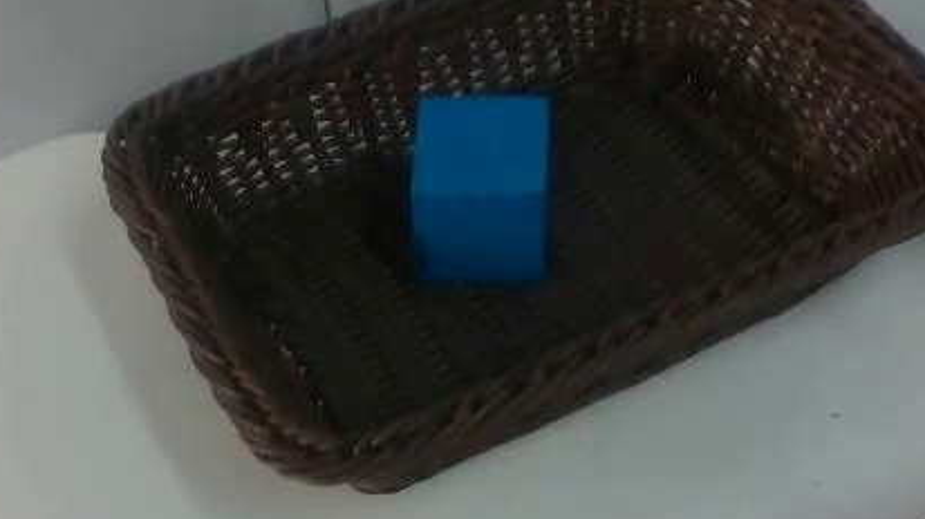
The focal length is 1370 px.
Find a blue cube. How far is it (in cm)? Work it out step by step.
Position in the image: (482, 144)
Opposite edges: (480, 97), (480, 280)
Apparent span = 280 - 97 = 183 px
Physical span: about 6.8 cm
Depth = focal length * physical span / apparent span = 1370 * 6.8 / 183 = 50.9 cm
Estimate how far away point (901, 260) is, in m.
0.56
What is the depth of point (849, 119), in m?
0.54
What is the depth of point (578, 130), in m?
0.58
